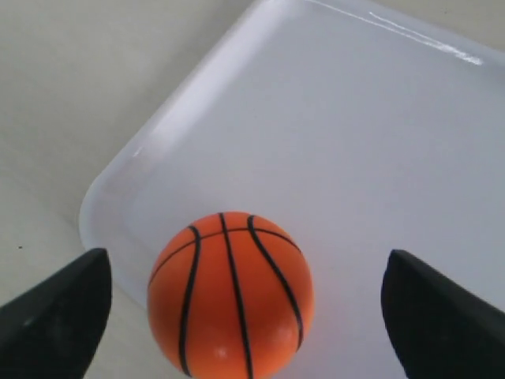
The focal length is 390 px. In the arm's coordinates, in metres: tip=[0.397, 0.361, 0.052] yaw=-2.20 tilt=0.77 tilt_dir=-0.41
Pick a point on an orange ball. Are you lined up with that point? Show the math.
Orange ball: pixel (230, 294)
Spot straight below the gripper: (249, 276)
Gap right in the picture ≈ -0.004 m
Gap up in the picture ≈ -0.006 m
Picture right, in the arm's axes = (cos(yaw), sin(yaw)) = (cos(-2.20), sin(-2.20)) = (-0.589, -0.808)
Picture up, in the arm's axes = (-sin(yaw), cos(yaw)) = (0.808, -0.589)
Move = gap right × picture right + gap up × picture up = -0.004 × (-0.589, -0.808) + (-0.006) × (0.808, -0.589) = (-0.002, 0.007) m
Target = tip + move = (0.397, 0.361) + (-0.002, 0.007) = (0.395, 0.368) m
Distance to move = √((-0.002)² + 0.007²) = 0.007 m
Lined up (within 0.02 m)? 0.007 < 0.02, so yes
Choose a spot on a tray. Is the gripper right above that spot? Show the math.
Tray: pixel (379, 127)
Spot straight below the gripper: (249, 276)
Gap right in the picture ≈ 0.053 m
Gap up in the picture ≈ 0.077 m
Picture right, in the arm's axes = (cos(yaw), sin(yaw)) = (cos(-2.20), sin(-2.20)) = (-0.589, -0.808)
Picture up, in the arm's axes = (-sin(yaw), cos(yaw)) = (0.808, -0.589)
Move = gap right × picture right + gap up × picture up = 0.053 × (-0.589, -0.808) + 0.077 × (0.808, -0.589) = (0.031, -0.088) m
Target = tip + move = (0.397, 0.361) + (0.031, -0.088) = (0.428, 0.273) m
Distance to move = √(0.031² + (-0.088)²) = 0.093 m
Lined up (within 0.02 m)? 0.093 ≥ 0.02, so no
